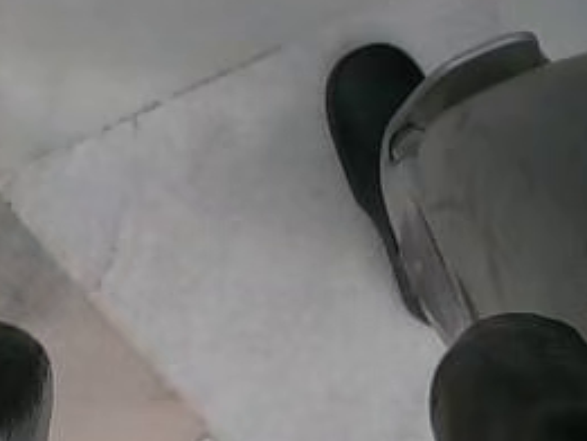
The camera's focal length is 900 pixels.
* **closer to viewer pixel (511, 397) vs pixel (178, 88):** pixel (511, 397)
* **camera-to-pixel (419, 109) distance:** 41.7cm
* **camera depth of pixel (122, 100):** 54.9cm
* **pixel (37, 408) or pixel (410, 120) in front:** pixel (37, 408)
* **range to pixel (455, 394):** 9.7cm
